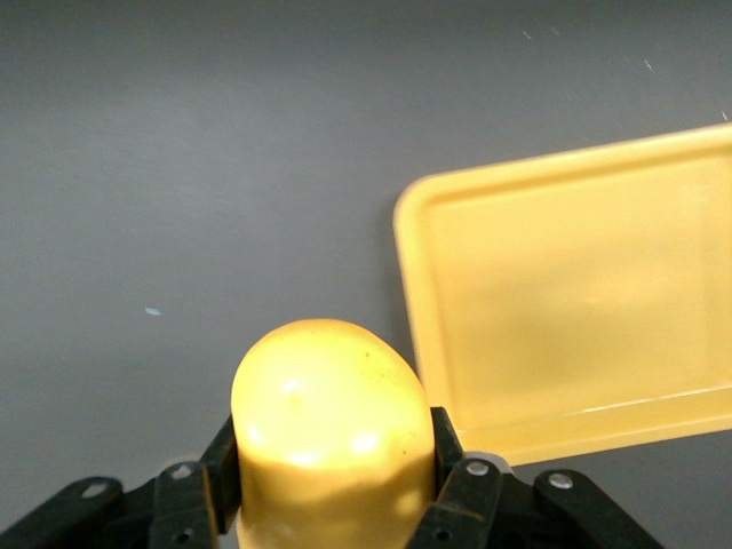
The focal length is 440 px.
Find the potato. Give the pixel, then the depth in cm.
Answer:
(332, 428), 12.2 cm

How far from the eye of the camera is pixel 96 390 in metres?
0.41

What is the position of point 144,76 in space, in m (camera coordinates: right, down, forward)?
(-0.185, -0.168, 0.362)

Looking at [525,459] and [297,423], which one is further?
[525,459]

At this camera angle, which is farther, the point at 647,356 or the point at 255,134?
the point at 647,356

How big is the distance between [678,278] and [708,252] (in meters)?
0.03

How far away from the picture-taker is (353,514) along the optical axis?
0.12 metres

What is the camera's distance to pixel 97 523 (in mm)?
101

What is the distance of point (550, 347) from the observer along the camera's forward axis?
1.322 ft

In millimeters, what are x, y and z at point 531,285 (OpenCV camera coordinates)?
(144, 5, 393)

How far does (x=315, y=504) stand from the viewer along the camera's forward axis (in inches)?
4.64

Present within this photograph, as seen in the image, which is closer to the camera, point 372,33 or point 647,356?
point 372,33

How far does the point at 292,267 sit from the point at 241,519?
10.67 inches

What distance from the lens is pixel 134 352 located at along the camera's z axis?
1.315 feet

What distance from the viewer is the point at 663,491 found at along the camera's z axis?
433 millimetres

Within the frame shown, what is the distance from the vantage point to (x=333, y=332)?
5.70 inches

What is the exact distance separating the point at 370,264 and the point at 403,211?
60 millimetres

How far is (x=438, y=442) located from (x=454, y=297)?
0.27 meters
